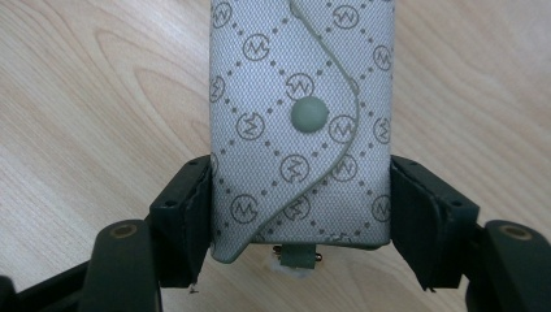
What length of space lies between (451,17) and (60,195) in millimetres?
227

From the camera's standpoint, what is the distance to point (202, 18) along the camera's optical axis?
0.148m

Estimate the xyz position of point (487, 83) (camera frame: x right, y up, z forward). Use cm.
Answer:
(11.9, 4.0, 15.7)

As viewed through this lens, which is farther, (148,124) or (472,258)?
(148,124)

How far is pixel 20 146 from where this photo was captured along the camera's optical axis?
0.137m

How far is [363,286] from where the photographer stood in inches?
5.72

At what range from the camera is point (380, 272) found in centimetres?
14.6

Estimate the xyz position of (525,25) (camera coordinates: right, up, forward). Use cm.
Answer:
(14.3, 7.4, 16.0)

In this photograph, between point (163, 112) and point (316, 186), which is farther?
point (163, 112)

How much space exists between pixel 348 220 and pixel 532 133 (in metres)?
0.146

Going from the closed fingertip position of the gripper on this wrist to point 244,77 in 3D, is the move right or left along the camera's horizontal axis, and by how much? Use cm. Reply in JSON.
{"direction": "left", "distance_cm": 1.7}

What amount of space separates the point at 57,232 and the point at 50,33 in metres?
0.099

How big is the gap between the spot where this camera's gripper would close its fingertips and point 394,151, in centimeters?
6.8

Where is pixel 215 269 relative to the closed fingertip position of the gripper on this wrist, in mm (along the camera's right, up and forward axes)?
(-39, -50, 28)

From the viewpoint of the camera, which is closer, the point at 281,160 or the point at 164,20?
the point at 281,160

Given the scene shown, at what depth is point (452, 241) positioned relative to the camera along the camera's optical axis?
2.62 inches

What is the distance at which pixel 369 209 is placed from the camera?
0.084m

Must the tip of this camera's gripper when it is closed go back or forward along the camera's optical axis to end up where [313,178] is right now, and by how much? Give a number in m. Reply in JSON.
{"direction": "back", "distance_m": 0.031}

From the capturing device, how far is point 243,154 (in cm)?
8.2

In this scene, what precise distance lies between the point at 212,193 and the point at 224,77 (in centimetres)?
3.5

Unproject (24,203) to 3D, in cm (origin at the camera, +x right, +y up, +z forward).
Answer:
(-12.1, -2.3, 13.5)

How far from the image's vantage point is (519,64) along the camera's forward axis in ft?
0.521

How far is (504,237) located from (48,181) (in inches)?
6.98

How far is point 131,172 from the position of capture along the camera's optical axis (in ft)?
0.459
